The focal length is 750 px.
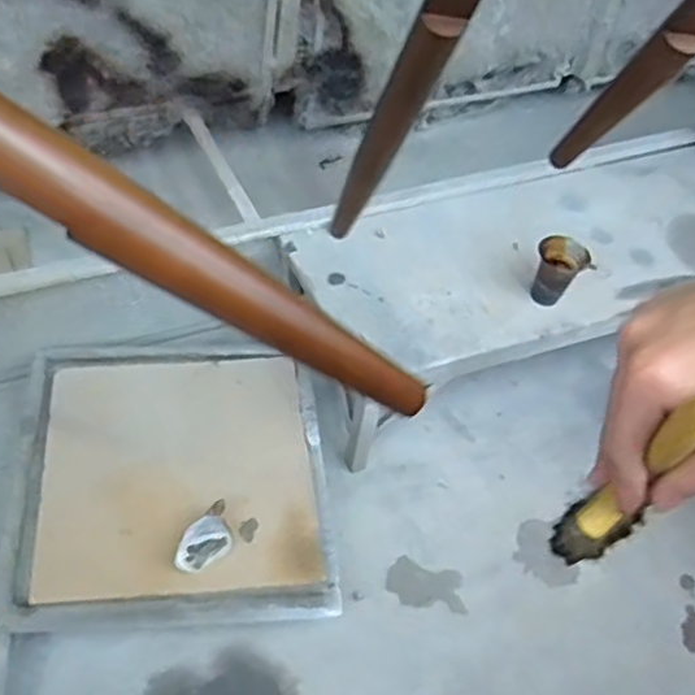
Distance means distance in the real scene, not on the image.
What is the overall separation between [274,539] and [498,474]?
0.620 meters

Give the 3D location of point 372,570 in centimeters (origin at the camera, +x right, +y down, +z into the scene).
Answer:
(5.1, 49.5, 168.0)

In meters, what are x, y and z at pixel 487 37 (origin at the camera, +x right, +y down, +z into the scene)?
(0.426, -0.956, 2.343)

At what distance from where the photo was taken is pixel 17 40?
1.680m

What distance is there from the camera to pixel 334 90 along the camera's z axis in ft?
7.303

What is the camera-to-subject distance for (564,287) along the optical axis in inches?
68.01

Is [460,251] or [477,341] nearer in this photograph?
[477,341]

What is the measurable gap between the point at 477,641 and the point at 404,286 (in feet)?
2.510

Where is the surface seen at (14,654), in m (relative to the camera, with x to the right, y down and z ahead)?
(-0.628, 0.578, 1.368)

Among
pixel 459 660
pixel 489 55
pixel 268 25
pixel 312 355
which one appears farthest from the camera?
pixel 489 55

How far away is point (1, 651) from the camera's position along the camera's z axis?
1359 mm

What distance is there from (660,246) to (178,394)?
3.986 ft

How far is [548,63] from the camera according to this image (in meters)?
2.530

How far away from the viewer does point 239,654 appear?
150.4cm

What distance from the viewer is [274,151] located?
2.467 m

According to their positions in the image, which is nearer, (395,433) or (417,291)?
(417,291)

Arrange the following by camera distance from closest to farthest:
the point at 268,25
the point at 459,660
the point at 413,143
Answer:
the point at 459,660, the point at 268,25, the point at 413,143

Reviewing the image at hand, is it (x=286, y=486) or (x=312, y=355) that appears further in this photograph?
(x=286, y=486)

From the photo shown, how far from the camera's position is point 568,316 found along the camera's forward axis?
1.748 metres

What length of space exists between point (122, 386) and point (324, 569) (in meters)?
0.589

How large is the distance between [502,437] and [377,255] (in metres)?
0.558

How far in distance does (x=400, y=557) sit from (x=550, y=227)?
88.1 centimetres

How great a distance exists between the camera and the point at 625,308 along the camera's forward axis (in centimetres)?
179.4
